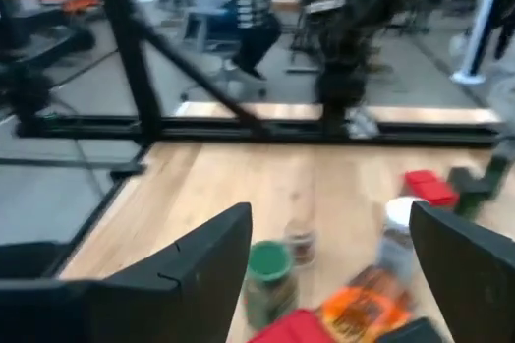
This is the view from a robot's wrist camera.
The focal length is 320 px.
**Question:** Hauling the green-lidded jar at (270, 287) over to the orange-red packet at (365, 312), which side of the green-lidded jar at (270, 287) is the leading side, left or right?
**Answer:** right

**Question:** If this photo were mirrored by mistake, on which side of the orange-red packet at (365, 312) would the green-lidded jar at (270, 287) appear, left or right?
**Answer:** right

